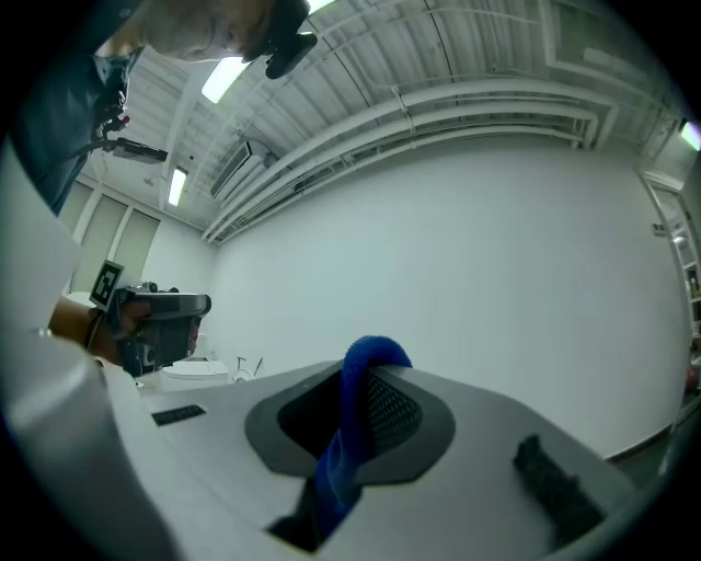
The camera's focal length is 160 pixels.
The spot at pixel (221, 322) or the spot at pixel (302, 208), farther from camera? The spot at pixel (221, 322).
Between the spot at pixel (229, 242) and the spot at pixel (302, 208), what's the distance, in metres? 2.1 metres.
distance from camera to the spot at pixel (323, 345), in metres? 1.1 metres.
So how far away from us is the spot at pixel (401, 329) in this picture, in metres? 0.9 metres.
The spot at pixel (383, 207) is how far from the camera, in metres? 1.2 metres.
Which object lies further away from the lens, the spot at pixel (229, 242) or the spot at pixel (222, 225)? The spot at pixel (229, 242).
